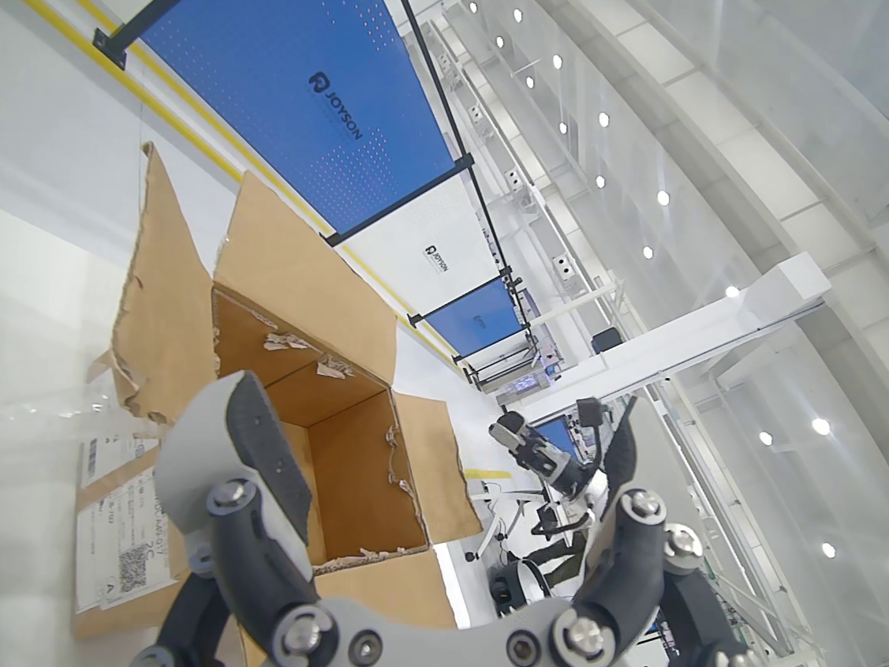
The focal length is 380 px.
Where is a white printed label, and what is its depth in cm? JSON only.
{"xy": [123, 561], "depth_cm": 25.6}
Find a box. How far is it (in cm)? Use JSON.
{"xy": [281, 309], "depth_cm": 36.9}
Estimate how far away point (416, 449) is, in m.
0.544
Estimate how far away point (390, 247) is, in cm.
289.2
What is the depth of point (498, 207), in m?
7.692
